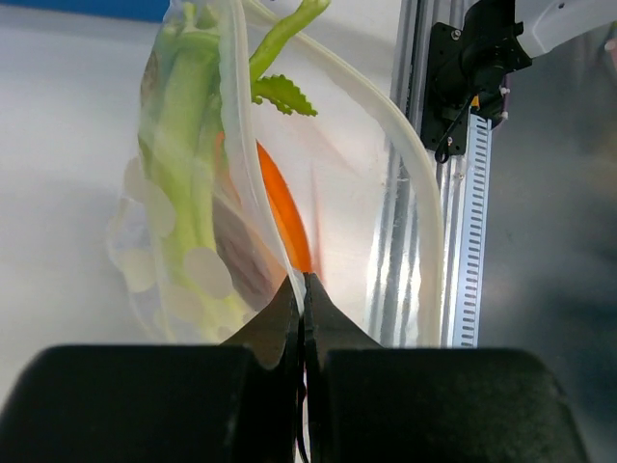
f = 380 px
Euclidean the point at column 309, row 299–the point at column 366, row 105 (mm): 453
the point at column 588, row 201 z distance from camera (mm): 602
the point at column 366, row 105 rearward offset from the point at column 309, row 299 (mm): 400
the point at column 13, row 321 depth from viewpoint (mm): 370
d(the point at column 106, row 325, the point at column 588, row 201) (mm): 714
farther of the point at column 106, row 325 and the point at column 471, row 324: point at column 471, row 324
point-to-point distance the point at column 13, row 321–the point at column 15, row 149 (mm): 177
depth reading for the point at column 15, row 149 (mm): 390
